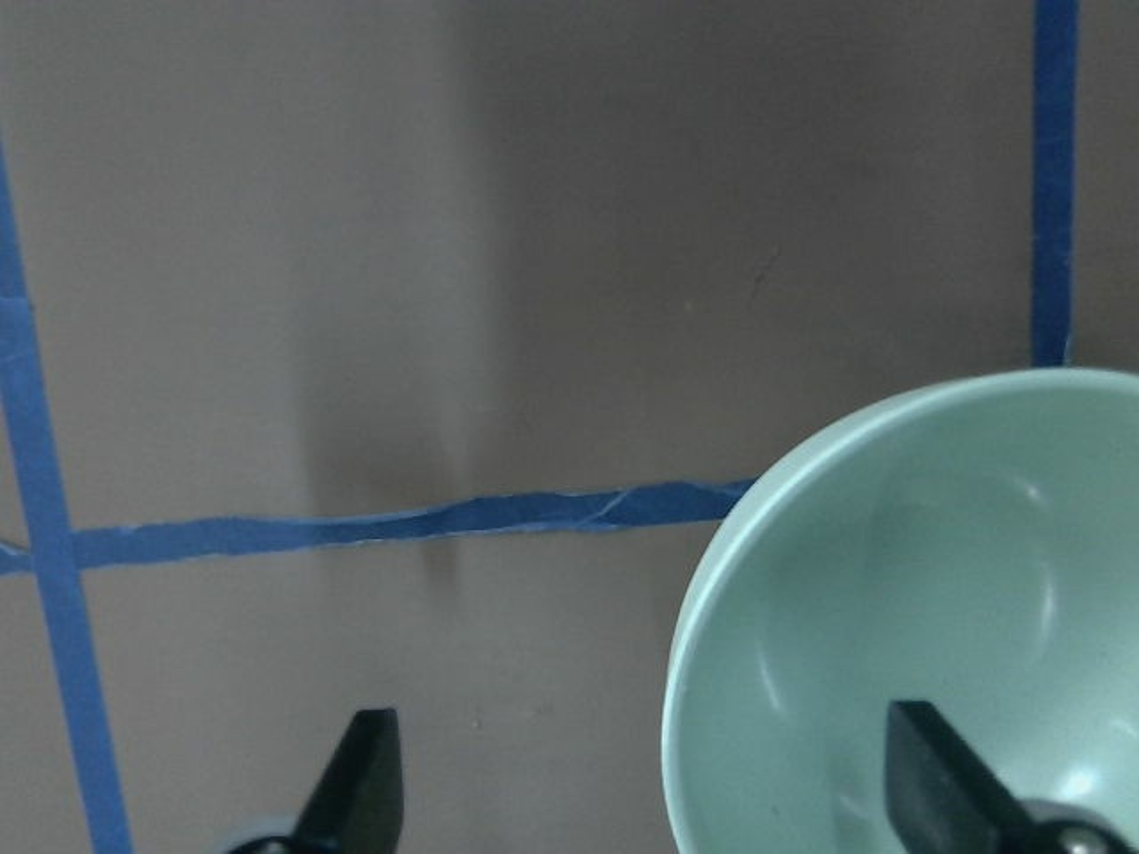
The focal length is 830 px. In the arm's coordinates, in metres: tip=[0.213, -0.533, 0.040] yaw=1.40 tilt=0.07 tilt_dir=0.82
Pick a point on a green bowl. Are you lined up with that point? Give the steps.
Green bowl: pixel (938, 550)
Where the gripper would land: (616, 639)
Error right in the picture ≈ 0.074 m
Error up in the picture ≈ 0.023 m
Picture right, in the arm's axes = (cos(yaw), sin(yaw)) = (cos(1.40), sin(1.40)) = (0.170, 0.985)
Picture up, in the arm's axes = (-sin(yaw), cos(yaw)) = (-0.985, 0.170)
Move = error right × picture right + error up × picture up = 0.074 × (0.170, 0.985) + 0.023 × (-0.985, 0.170) = (-0.010, 0.077) m
Target = tip + move = (0.213, -0.533) + (-0.010, 0.077) = (0.203, -0.456) m
Length of the move = √((-0.010)² + 0.077²) = 0.078 m
Lined up (within 0.02 m)? 0.078 ≥ 0.02, so no
